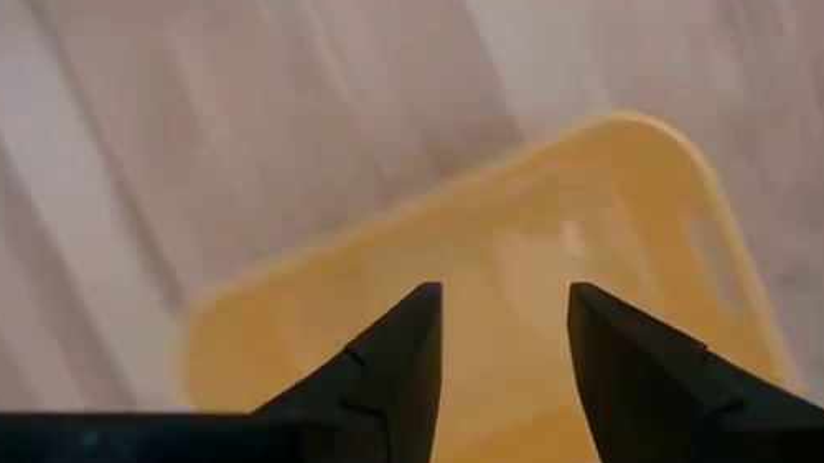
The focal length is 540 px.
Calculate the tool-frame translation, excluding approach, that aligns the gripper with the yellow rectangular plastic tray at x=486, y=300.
right: 0.5 cm, then down: 7.9 cm
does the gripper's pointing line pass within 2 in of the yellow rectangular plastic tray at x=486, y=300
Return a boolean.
false
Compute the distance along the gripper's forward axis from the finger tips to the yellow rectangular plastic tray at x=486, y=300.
13.1 cm
